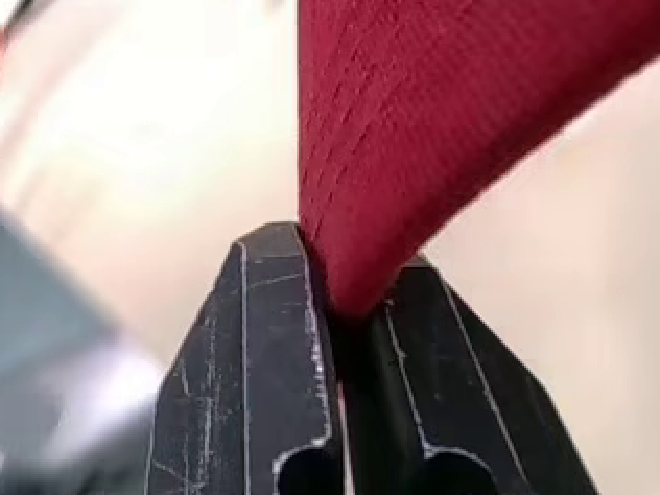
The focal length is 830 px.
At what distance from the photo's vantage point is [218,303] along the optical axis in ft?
0.240

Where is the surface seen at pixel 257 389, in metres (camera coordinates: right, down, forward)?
(-0.006, 0.011, 0.064)

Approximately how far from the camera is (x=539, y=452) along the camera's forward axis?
6.4cm

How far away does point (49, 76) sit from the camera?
0.399 metres

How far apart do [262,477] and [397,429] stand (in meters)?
0.013

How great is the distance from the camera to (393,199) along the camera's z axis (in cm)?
6.8

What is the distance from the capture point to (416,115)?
0.218 feet

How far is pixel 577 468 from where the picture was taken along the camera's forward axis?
6.4 cm

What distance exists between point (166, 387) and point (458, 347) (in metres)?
0.025

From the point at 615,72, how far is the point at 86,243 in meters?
0.315

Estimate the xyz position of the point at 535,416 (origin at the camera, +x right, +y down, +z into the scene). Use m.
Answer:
(0.016, 0.013, 0.067)

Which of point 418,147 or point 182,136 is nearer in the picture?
point 418,147

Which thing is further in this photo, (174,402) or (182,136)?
(182,136)

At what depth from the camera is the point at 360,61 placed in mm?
77

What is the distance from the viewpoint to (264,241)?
0.082 metres

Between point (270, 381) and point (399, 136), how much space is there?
0.073 feet

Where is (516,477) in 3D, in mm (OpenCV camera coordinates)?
(13, 17, 61)

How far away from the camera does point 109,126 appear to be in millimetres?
372

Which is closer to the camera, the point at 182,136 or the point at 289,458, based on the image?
the point at 289,458

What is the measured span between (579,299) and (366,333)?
20.7 cm

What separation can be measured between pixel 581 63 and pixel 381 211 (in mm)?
20
